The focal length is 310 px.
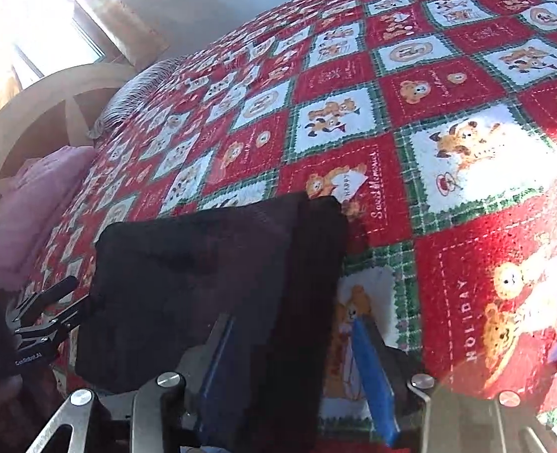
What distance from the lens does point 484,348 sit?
0.09 meters

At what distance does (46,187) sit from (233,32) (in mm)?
1039

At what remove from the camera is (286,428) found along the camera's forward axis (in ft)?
0.36

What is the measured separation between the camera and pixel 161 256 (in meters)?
0.21

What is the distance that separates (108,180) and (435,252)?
27.76 inches

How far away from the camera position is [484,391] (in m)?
0.08

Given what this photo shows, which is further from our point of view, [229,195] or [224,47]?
[224,47]

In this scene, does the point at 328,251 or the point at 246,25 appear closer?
the point at 328,251

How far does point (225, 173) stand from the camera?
29.8 cm

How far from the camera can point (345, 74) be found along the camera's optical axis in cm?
30.1

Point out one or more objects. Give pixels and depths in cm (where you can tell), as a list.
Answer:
- pants (215, 277): 16.7 cm
- wooden headboard (41, 108)
- pink pillow (36, 207): 74.9 cm

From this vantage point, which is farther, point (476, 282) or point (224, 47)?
point (224, 47)

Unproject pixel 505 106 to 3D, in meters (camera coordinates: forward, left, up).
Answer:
(0.148, -0.146, 0.081)

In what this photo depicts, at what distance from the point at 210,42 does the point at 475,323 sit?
106.71 inches

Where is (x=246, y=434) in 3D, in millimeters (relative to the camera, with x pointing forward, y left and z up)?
(105, 14, -86)

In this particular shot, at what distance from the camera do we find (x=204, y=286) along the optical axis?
170 millimetres

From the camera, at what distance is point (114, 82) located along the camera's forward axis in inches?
59.75

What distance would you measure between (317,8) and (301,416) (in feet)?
2.81
